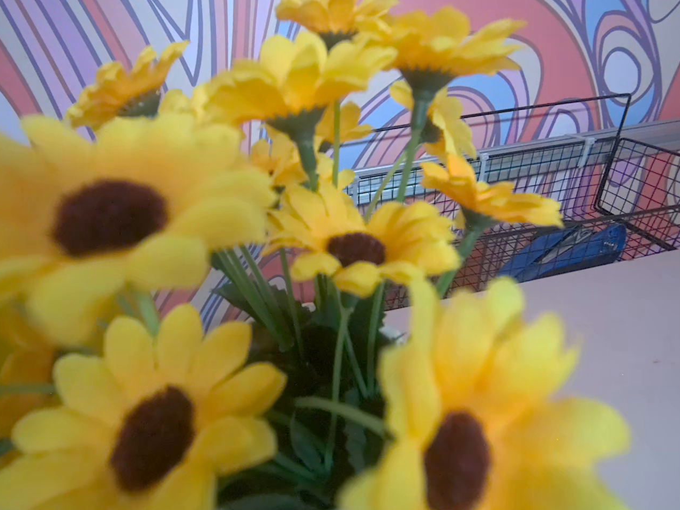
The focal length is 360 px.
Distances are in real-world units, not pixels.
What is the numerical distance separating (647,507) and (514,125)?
397 mm

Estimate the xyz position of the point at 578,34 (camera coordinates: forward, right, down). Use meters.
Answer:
(0.429, 0.273, -0.238)

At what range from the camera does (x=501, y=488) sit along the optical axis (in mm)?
61

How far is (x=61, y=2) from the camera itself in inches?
11.61

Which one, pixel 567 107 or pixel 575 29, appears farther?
pixel 567 107

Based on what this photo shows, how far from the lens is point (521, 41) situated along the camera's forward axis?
0.414 metres

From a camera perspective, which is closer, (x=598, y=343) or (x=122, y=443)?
(x=122, y=443)

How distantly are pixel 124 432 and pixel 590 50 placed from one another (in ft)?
1.858

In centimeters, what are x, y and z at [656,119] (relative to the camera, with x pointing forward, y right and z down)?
(50.1, 41.9, -16.9)

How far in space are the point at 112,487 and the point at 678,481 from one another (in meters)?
0.213

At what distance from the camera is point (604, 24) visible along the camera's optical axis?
0.433m

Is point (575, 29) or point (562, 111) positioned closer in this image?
point (575, 29)

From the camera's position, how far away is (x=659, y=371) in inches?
8.16

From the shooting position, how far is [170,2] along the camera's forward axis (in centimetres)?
31.7

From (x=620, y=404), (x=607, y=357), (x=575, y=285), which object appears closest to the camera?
(x=620, y=404)

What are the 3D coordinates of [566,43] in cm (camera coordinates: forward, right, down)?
(42.9, 25.9, -22.9)

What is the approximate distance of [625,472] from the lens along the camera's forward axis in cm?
16.3

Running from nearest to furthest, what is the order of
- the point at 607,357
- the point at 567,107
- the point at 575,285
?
the point at 607,357 < the point at 575,285 < the point at 567,107

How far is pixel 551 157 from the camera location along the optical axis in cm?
43.2

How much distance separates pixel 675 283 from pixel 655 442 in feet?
0.495

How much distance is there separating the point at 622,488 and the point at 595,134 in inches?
16.38

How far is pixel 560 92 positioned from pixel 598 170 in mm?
105

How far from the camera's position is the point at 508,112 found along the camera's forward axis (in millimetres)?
443
